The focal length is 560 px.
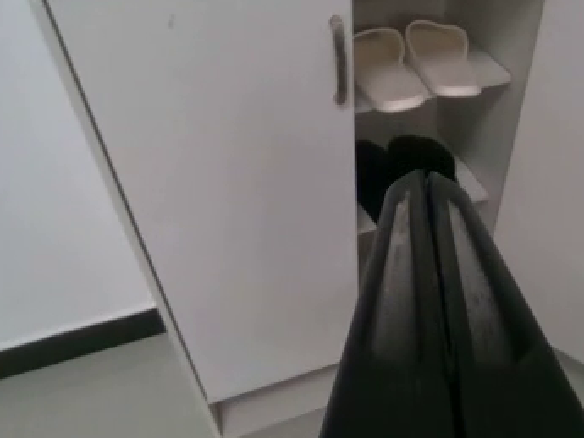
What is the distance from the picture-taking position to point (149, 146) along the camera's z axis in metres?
0.492

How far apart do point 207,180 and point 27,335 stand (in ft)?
1.958

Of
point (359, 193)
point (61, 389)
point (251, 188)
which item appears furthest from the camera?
point (61, 389)

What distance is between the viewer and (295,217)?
0.595m

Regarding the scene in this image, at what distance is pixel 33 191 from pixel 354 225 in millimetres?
448

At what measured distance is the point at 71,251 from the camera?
34.74 inches

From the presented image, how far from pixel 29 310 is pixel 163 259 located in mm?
464

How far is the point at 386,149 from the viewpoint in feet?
2.753

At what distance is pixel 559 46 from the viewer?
53.1 centimetres

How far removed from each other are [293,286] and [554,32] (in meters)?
0.398

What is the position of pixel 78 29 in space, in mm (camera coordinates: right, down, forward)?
(-146, -133, 418)

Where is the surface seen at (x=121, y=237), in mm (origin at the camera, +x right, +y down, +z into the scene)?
(-247, 27, 881)

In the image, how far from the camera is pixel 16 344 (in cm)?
97.3

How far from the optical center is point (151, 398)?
0.956m

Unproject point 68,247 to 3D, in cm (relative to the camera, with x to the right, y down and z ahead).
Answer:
(-31.9, 4.1, 87.8)

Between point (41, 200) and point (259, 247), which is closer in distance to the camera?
point (259, 247)

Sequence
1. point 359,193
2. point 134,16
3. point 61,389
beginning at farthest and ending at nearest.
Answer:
point 61,389, point 359,193, point 134,16

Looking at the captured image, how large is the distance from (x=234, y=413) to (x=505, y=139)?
577 millimetres

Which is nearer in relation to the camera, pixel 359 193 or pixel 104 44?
pixel 104 44

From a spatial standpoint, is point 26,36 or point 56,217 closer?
point 26,36

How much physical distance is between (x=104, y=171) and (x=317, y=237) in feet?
0.763

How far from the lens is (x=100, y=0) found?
0.409 metres

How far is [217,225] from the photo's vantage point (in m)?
0.571
